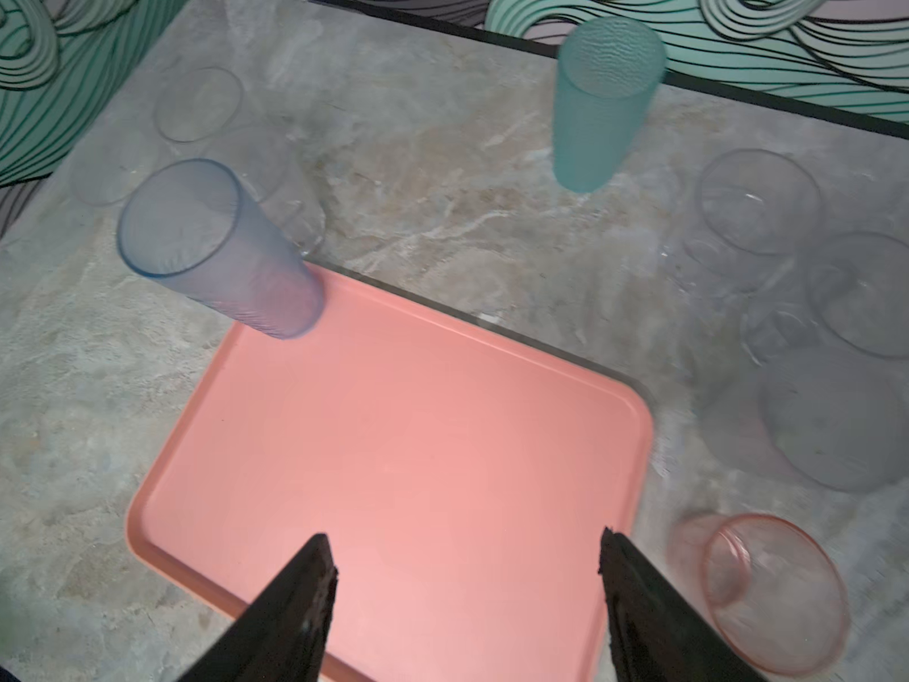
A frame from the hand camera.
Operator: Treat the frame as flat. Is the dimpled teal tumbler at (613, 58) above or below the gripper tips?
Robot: Above
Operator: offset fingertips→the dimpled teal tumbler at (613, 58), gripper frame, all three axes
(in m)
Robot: Right by 0.120 m, up by 0.137 m and forward by 0.297 m
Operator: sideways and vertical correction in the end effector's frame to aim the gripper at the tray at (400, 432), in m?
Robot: Left by 0.049 m and down by 0.128 m
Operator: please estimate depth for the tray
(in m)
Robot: ~0.330 m
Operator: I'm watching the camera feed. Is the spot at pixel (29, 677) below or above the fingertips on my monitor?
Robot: Below
